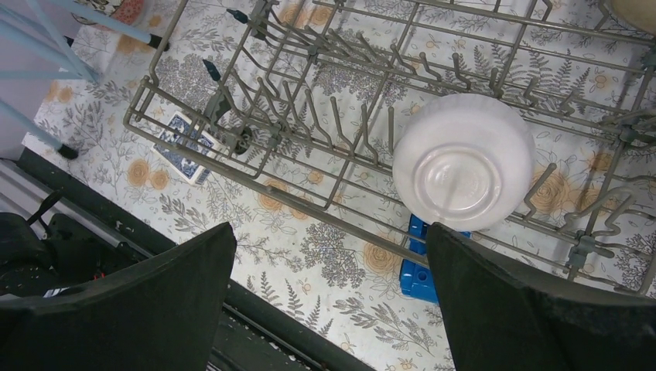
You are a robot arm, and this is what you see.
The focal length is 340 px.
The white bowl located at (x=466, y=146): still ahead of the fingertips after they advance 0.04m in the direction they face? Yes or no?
yes

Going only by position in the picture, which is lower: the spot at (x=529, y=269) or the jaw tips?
the spot at (x=529, y=269)

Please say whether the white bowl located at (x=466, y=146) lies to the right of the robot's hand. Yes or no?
yes

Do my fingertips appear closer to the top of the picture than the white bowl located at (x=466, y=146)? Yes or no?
no

